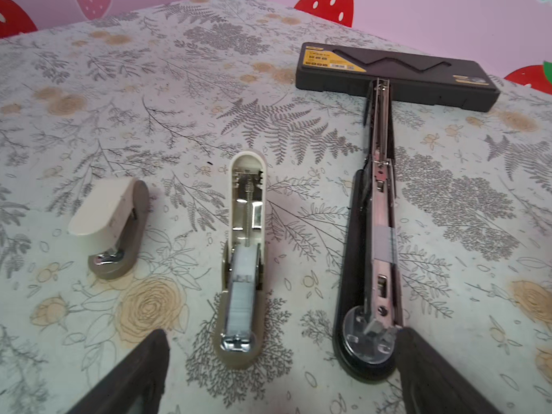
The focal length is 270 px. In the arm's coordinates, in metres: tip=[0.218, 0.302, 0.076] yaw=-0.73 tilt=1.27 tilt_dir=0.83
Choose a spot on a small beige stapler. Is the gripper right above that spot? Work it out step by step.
Small beige stapler: at (112, 223)
Where the gripper would land: (273, 392)
Error right in the image: about -0.098 m
Error up in the image: about 0.071 m
Image right, in the arm's axes = (cos(yaw), sin(yaw)) = (cos(-0.73), sin(-0.73)) = (0.745, -0.667)
Image up, in the arm's axes = (-sin(yaw), cos(yaw)) = (0.667, 0.745)
Move = error right * image right + error up * image up = -0.098 * (0.745, -0.667) + 0.071 * (0.667, 0.745) = (-0.026, 0.118) m
New position = tip + move = (0.218, 0.302) + (-0.026, 0.118) = (0.192, 0.420) m
Distance to move = sqrt((-0.026)^2 + 0.118^2) = 0.121 m
Lined up (within 0.02 m)? 0.121 >= 0.02, so no
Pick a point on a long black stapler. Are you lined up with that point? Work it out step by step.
Long black stapler: at (357, 214)
Where the gripper would land: (273, 392)
Error right in the image: about 0.063 m
Error up in the image: about 0.105 m
Image right, in the arm's axes = (cos(yaw), sin(yaw)) = (cos(-0.73), sin(-0.73)) = (0.745, -0.667)
Image up, in the arm's axes = (-sin(yaw), cos(yaw)) = (0.667, 0.745)
Move = error right * image right + error up * image up = 0.063 * (0.745, -0.667) + 0.105 * (0.667, 0.745) = (0.117, 0.036) m
New position = tip + move = (0.218, 0.302) + (0.117, 0.036) = (0.335, 0.338) m
Distance to move = sqrt(0.117^2 + 0.036^2) = 0.122 m
Lined up (within 0.02 m)? 0.122 >= 0.02, so no
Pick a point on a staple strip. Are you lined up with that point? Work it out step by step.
Staple strip: at (384, 242)
Where the gripper would land: (273, 392)
Error right in the image: about 0.066 m
Error up in the image: about 0.066 m
Image right, in the arm's axes = (cos(yaw), sin(yaw)) = (cos(-0.73), sin(-0.73)) = (0.745, -0.667)
Image up, in the arm's axes = (-sin(yaw), cos(yaw)) = (0.667, 0.745)
Move = error right * image right + error up * image up = 0.066 * (0.745, -0.667) + 0.066 * (0.667, 0.745) = (0.093, 0.005) m
New position = tip + move = (0.218, 0.302) + (0.093, 0.005) = (0.311, 0.307) m
Distance to move = sqrt(0.093^2 + 0.005^2) = 0.093 m
Lined up (within 0.02 m)? 0.093 >= 0.02, so no
